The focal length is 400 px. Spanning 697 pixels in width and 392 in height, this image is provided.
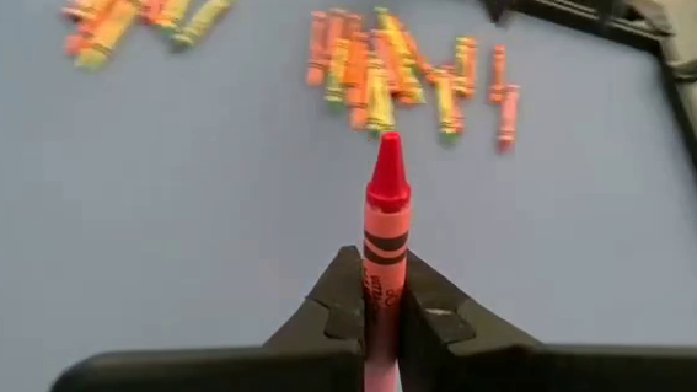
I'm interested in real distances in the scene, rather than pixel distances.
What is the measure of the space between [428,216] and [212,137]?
0.184 m

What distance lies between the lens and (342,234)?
302 mm

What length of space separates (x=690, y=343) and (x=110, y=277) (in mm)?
454

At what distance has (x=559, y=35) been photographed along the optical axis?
496 mm

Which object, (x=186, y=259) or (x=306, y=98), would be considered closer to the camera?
(x=186, y=259)

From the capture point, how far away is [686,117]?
46.9 centimetres

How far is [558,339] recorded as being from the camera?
31.0 centimetres

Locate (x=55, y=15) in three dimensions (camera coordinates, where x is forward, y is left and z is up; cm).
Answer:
(32.1, 24.2, 14.9)

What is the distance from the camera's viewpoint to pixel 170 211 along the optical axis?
0.274 metres

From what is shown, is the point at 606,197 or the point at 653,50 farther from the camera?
the point at 653,50

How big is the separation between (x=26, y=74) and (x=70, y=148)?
75mm

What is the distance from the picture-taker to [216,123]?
0.316 meters

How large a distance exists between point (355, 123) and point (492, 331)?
0.987 feet

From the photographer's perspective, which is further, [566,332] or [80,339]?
[566,332]

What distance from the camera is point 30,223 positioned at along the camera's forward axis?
0.247 metres

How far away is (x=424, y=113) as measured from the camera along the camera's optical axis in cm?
37.9

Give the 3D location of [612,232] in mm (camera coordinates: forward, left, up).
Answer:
(374, -244, -34)
